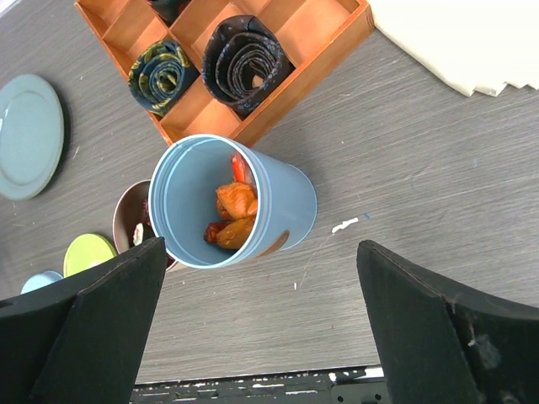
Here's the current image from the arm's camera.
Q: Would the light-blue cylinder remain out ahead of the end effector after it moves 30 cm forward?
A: No
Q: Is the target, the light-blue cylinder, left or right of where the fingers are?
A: Left
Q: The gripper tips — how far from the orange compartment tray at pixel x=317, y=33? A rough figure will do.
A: ~32 cm
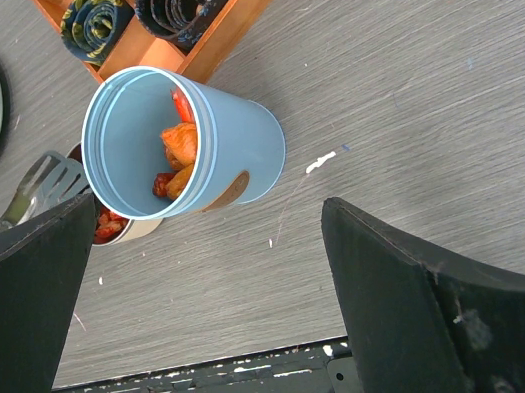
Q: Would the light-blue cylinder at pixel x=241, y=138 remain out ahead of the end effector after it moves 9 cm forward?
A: Yes
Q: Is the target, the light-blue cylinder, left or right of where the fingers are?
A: Right
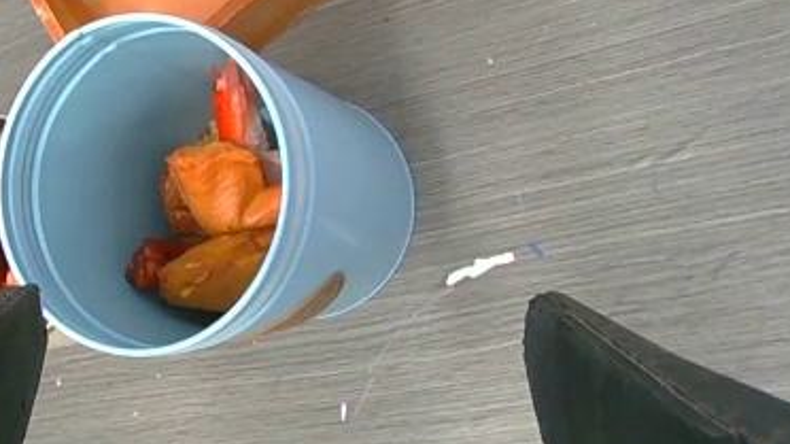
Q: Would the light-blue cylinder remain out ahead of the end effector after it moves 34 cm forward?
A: No
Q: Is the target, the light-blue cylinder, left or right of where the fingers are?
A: Left
